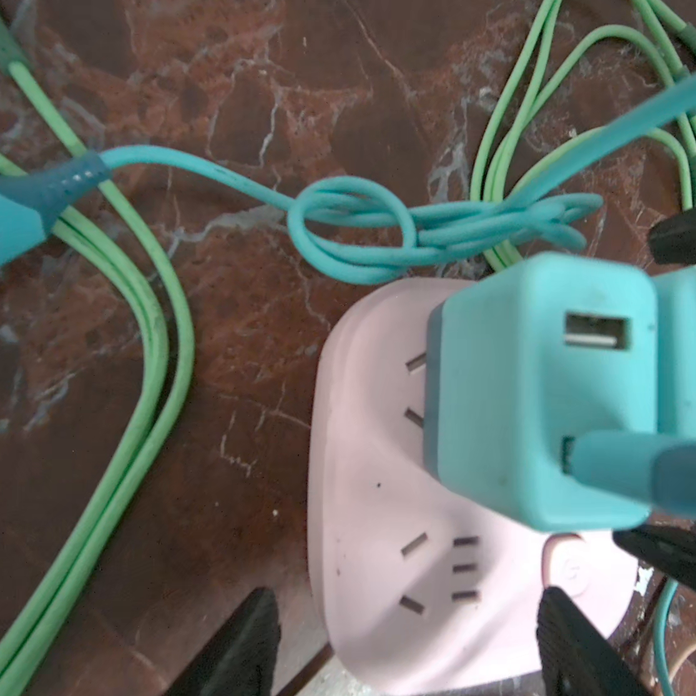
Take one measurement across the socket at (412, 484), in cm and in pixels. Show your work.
Real size ≈ 9.7 cm
Edge pixels: (327, 341), (525, 672)
Size in pixels = √((525 − 327)² + (672 − 341)²) = 386 px
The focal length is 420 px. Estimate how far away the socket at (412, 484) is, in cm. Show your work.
Depth = focal length × real size ÷ size in pixels = 420 × 9.7 ÷ 386 = 10.6 cm
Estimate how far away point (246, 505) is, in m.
0.117
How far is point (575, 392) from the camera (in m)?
0.063
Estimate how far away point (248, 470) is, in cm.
11.7
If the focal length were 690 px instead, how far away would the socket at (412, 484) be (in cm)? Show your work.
Depth = focal length × real size ÷ size in pixels = 690 × 9.7 ÷ 386 = 17.3 cm
